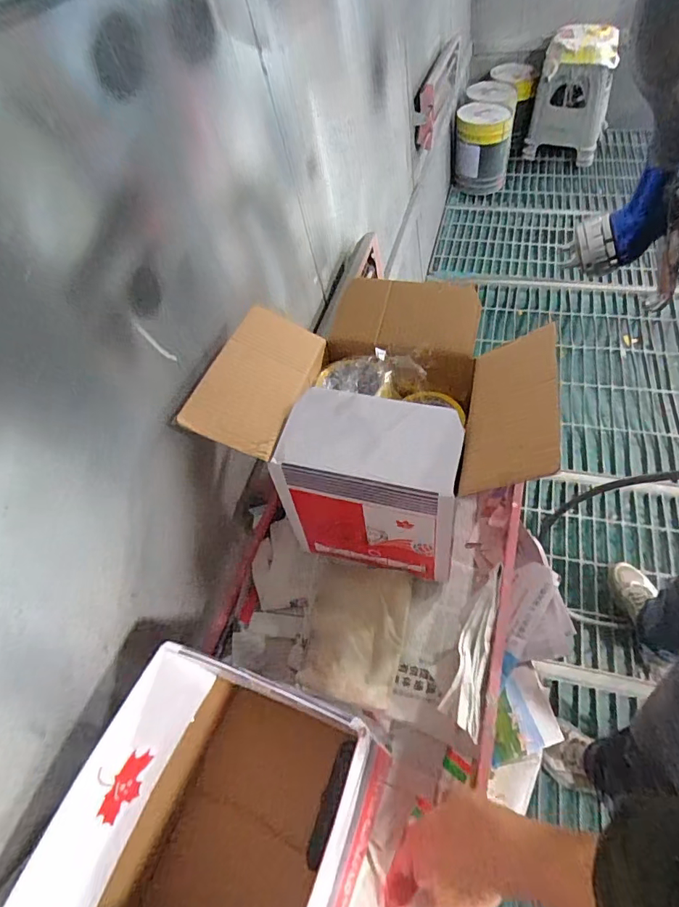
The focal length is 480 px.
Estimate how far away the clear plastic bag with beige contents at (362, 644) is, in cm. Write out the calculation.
Endpoints: (369, 566), (343, 703)
Actual size ≈ 17.2 cm
Apparent size = sqrt((369 - 343)^2 + (703 - 566)^2) = 139 px
Depth = focal length * actual size / apparent size = 480 * 17.2 / 139 = 59.4 cm
